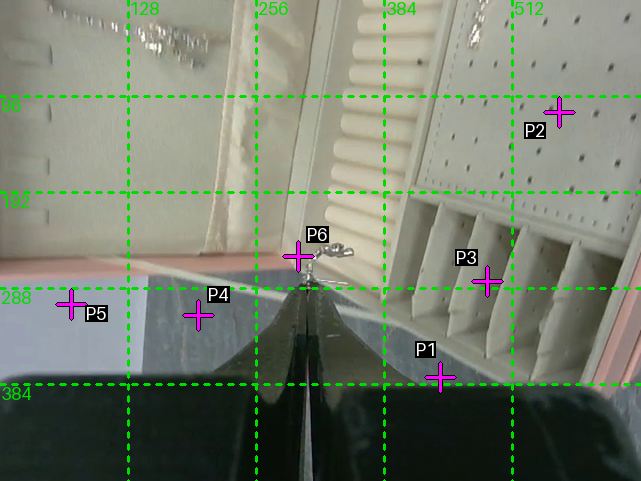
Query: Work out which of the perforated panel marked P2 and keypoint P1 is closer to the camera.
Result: perforated panel marked P2
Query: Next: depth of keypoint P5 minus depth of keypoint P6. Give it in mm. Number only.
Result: 319
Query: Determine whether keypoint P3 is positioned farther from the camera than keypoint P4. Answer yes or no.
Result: No
